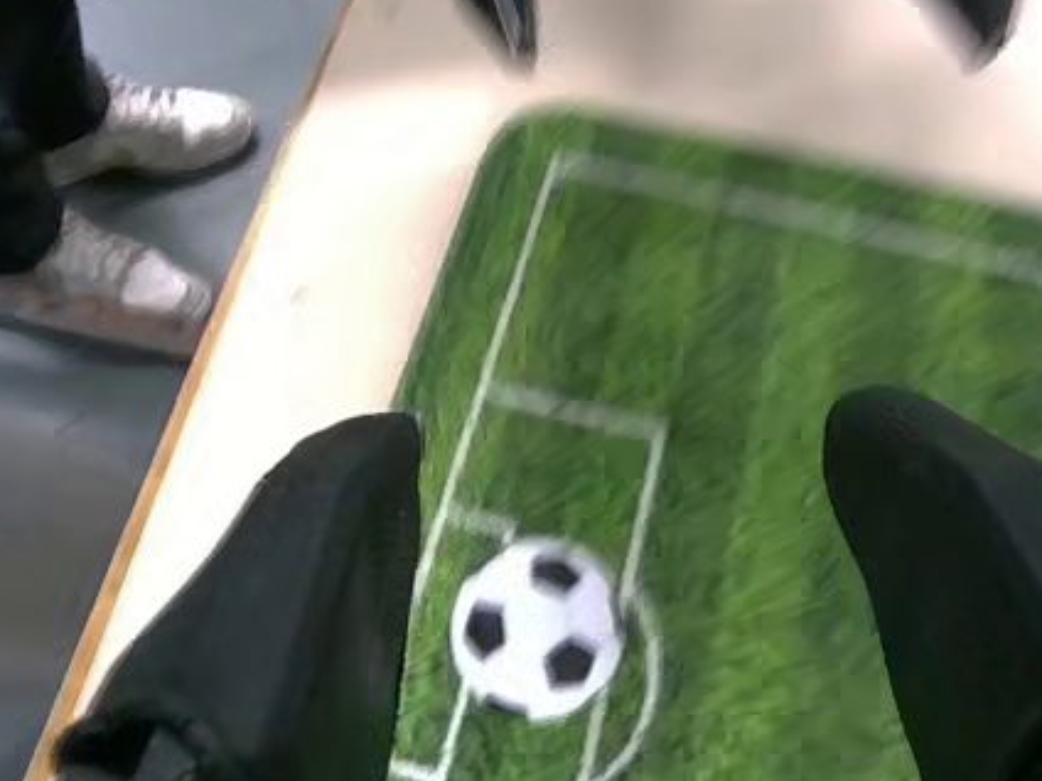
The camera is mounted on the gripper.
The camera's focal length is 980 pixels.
I'm wondering whether the soccer ball located at (534, 627) is less wide than 0.049m.

yes

